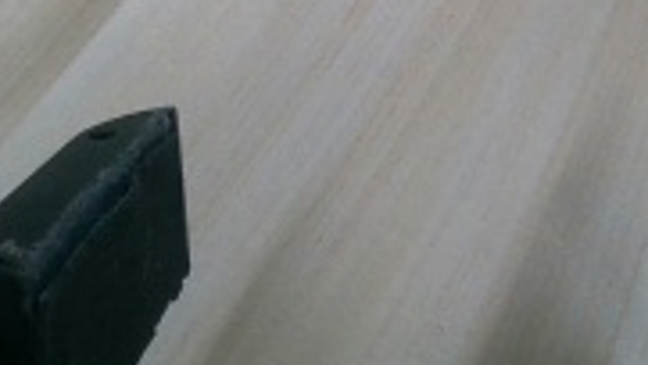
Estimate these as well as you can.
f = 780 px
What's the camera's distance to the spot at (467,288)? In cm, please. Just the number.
12.9
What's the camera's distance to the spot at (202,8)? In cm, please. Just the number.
14.7
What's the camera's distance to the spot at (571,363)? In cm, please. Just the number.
12.5
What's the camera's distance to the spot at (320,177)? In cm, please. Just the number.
13.6
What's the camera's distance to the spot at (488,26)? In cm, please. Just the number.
14.8
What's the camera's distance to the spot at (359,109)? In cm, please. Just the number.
14.1
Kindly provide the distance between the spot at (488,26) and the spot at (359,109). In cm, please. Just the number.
3.2
